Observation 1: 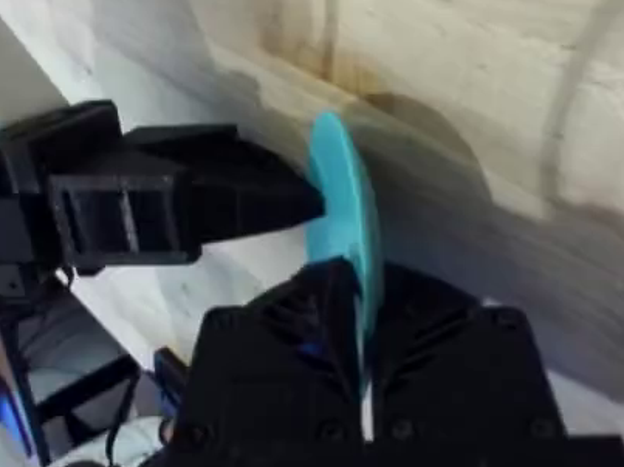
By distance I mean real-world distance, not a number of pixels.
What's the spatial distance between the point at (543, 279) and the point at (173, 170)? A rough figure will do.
141 millimetres
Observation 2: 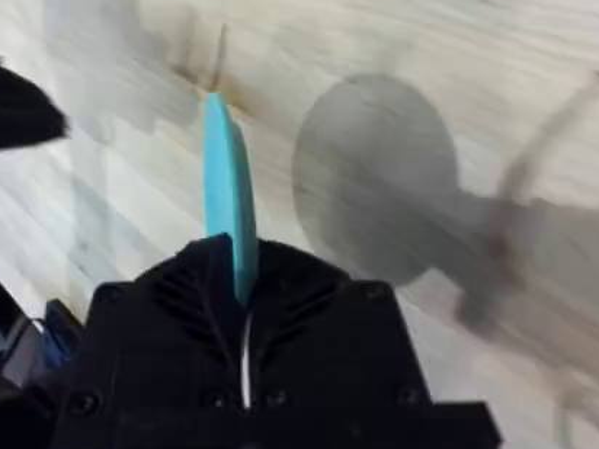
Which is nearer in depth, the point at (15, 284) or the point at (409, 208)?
The point at (409, 208)
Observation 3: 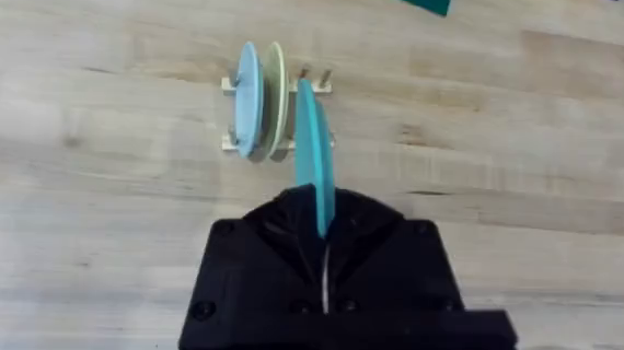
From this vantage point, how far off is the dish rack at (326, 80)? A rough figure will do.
471 millimetres
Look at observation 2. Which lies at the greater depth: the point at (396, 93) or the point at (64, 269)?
The point at (64, 269)
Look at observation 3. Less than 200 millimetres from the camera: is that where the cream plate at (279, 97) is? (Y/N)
N
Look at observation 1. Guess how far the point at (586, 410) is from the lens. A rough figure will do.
203 millimetres
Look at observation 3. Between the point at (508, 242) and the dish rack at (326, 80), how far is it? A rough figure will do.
302 millimetres
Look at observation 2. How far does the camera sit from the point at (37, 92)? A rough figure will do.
288 millimetres
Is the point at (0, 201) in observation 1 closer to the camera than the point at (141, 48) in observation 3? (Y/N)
Y
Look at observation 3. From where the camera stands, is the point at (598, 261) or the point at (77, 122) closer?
The point at (77, 122)
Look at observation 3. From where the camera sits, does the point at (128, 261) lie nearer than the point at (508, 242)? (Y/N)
Y
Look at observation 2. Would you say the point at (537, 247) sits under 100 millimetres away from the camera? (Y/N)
N
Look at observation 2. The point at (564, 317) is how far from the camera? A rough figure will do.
253 millimetres
